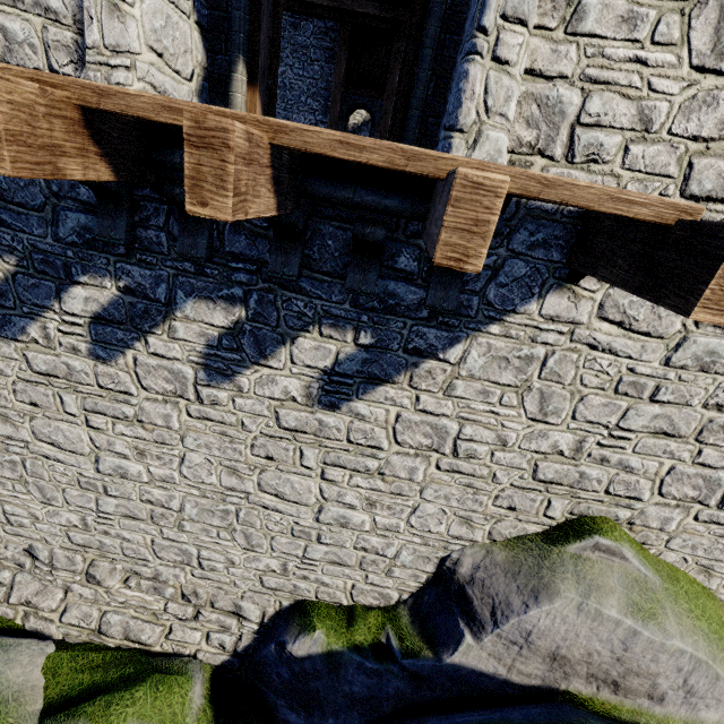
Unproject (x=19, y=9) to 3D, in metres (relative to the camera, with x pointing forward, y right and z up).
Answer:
(3.31, -3.13, 3.22)

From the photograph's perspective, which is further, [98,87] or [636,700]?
[636,700]

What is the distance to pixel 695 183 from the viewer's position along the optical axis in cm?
333

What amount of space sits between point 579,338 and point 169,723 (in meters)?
8.54

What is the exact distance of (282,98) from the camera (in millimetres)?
14906

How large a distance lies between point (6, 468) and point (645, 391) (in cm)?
934

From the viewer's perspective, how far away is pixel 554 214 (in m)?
3.55

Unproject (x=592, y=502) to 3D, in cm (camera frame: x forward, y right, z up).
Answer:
(496, 315, -193)

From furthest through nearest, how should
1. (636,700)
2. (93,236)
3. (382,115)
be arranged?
(382,115) > (636,700) > (93,236)

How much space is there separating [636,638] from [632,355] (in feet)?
11.9

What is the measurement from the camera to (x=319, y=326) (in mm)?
4297

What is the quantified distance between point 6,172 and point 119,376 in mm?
3250

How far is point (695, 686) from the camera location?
468cm

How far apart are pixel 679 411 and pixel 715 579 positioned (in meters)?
3.16

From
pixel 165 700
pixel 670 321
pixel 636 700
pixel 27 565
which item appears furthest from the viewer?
pixel 27 565

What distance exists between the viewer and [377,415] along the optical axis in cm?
473

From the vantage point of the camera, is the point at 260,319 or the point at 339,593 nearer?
the point at 260,319

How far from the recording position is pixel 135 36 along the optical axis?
3174 mm

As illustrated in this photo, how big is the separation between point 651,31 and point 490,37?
4.33 feet

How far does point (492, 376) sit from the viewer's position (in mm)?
4332

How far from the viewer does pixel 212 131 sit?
6.46ft

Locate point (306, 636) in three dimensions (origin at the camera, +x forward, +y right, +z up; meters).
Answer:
(5.95, -0.92, -4.51)

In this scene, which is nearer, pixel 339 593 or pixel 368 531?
pixel 368 531
